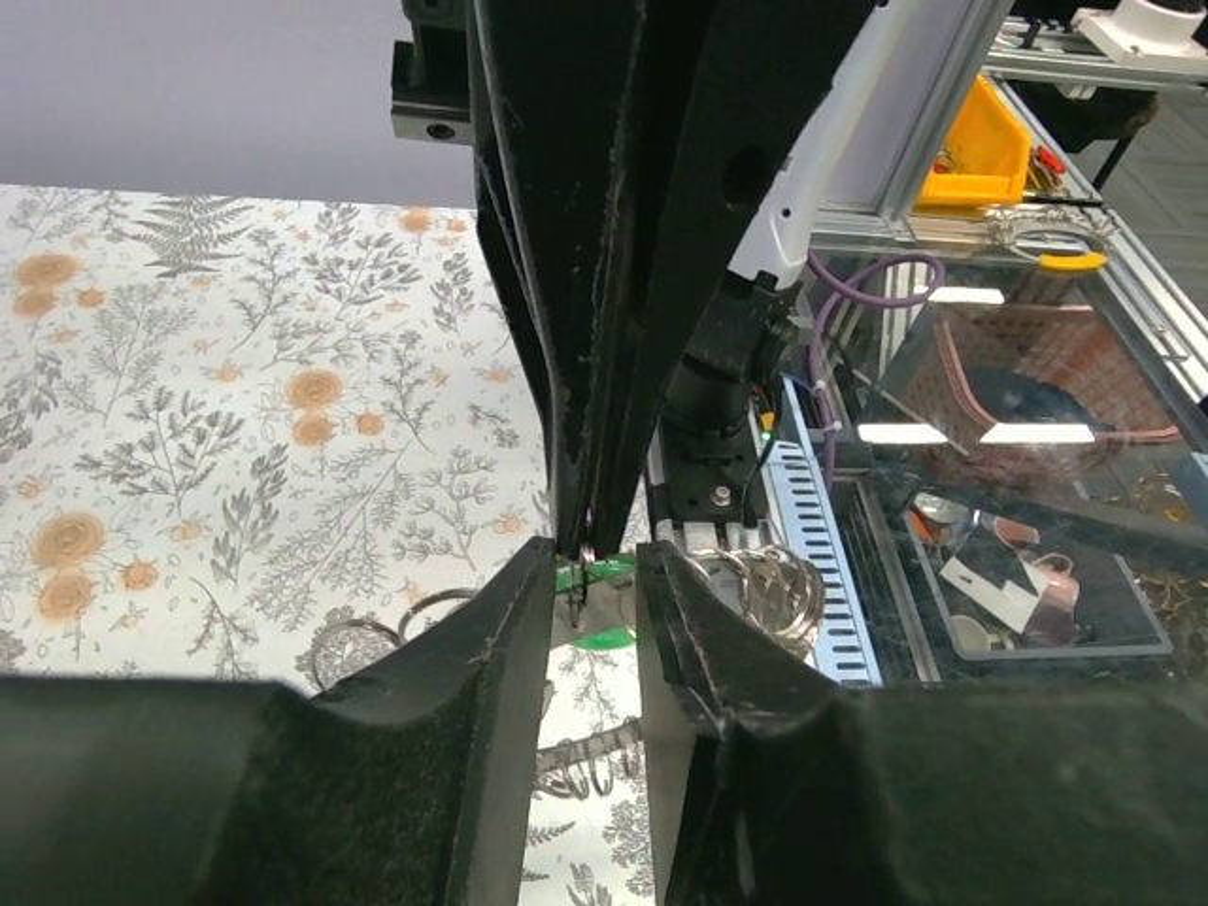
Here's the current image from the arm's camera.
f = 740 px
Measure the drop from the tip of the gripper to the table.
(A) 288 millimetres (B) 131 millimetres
(A)
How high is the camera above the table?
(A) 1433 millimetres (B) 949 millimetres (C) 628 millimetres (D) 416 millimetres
(D)
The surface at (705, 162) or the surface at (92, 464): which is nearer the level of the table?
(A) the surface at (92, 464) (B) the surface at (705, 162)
(A)
